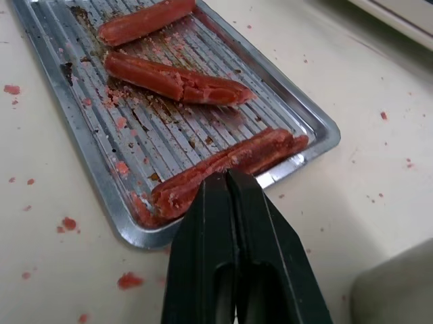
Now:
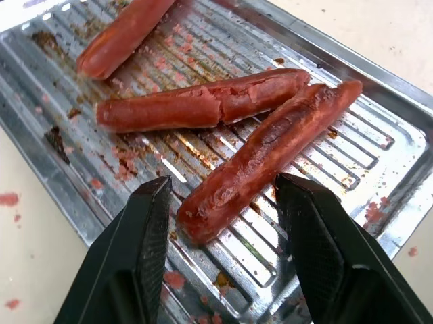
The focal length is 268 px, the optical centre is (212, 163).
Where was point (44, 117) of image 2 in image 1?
[63, 55]
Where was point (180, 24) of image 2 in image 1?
[179, 33]
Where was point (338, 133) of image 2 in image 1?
[261, 120]
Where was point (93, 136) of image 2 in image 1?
[94, 76]
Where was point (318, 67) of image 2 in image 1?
[262, 80]
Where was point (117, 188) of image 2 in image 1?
[101, 109]
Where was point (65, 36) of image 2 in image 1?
[94, 14]
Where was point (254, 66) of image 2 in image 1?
[220, 70]
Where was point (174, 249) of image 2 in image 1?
[128, 151]
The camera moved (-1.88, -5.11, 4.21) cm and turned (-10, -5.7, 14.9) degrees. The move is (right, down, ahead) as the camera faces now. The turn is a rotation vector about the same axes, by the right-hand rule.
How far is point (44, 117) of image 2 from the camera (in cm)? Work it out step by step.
Same point in image 1: (63, 55)
Lens distortion: small
Without the rotation = (63, 55) rotated by (10, 5.7, -14.9) degrees = (58, 46)
Parallax in y = 46 - 117 = -71 px
Pixels from centre = 46 - 163 = -117 px
Depth = (focal length × move down - pixels from centre × move ahead) / parallax = (268 × (-5.11) - (-117) × 4.21) / (-71) = (-1369.48 - (-492.57)) / (-71) = -876.91 / (-71) = 12.4 cm
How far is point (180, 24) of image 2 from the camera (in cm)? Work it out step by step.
Same point in image 1: (179, 33)
Lens distortion: small
Without the rotation = (179, 33) rotated by (10, 5.7, -14.9) degrees = (162, -17)
Parallax in y = -17 - 24 = -41 px
Pixels from centre = -17 - 163 = -180 px
Depth = (focal length × move down - pixels from centre × move ahead) / parallax = (268 × (-5.11) - (-180) × 4.21) / (-41) = (-1369.48 - (-757.8)) / (-41) = -611.68 / (-41) = 14.9 cm
